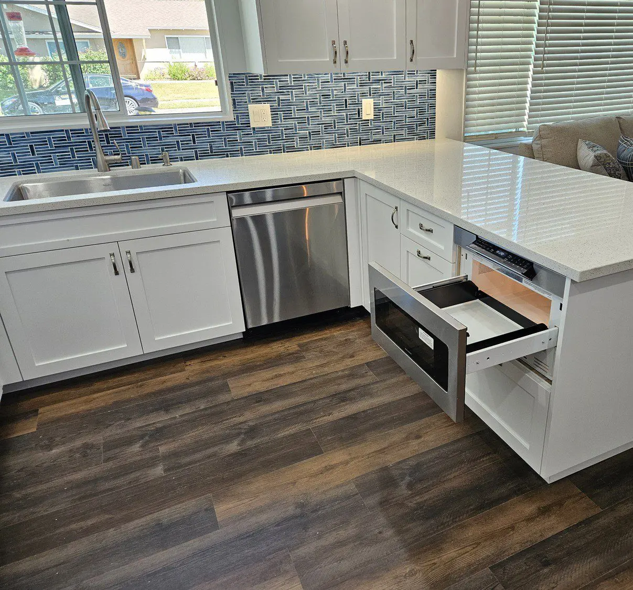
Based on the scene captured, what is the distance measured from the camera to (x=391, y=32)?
2.58m

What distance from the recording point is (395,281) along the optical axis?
1.41 metres

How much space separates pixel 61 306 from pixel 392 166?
1.73 metres

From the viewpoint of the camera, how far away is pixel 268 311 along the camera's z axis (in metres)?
2.60

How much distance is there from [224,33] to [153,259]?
4.30ft

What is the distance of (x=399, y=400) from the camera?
2127mm

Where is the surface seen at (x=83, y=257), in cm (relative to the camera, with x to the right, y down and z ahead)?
(-105, -17, 217)

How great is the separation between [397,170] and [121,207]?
131 centimetres

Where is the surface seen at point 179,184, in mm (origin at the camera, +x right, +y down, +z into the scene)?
(-690, -558, 2438)

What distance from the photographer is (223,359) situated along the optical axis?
2533mm

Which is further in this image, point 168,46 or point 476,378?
point 168,46

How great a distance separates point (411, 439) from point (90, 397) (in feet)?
4.92

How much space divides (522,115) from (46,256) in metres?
3.02

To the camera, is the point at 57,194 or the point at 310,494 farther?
the point at 57,194

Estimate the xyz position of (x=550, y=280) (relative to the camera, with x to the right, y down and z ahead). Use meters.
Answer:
(0.64, -0.04, 1.33)

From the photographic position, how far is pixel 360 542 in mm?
1498

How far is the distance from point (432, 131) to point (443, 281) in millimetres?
1932

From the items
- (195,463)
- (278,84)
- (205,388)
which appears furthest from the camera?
(278,84)

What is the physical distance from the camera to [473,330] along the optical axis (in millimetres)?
1476

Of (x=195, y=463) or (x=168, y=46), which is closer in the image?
(x=195, y=463)

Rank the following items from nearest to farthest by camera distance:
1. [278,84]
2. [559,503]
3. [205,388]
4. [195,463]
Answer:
[559,503]
[195,463]
[205,388]
[278,84]

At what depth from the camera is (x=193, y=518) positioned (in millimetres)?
1621

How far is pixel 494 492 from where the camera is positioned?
164 cm
